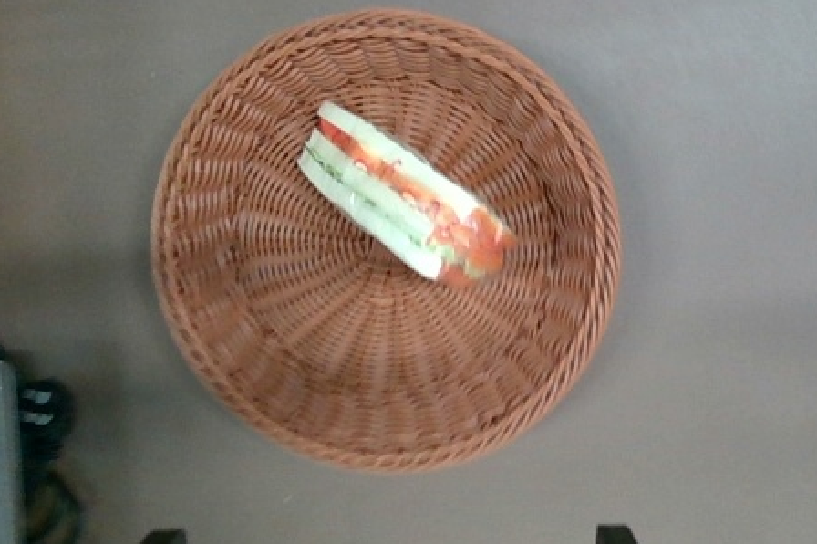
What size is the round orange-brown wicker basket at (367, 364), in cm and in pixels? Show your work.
True span ~ 29.1 cm
Edges: (154, 240), (619, 240)
Apparent span = 619 - 154 = 465 px
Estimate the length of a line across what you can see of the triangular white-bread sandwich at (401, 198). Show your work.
True span ~ 4.9 cm
Edges: (375, 236), (427, 164)
Apparent span = sqrt((427 - 375)**2 + (236 - 164)**2) = 89 px
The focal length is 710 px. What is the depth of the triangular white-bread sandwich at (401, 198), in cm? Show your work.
Distance = focal length * true span / apparent span = 710 * 4.9 / 89 = 39.1 cm
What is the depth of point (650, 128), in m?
0.492
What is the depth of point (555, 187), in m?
0.470
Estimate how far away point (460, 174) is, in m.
0.471
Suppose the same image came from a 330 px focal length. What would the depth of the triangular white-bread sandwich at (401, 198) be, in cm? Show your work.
Distance = focal length * true span / apparent span = 330 * 4.9 / 89 = 18.2 cm
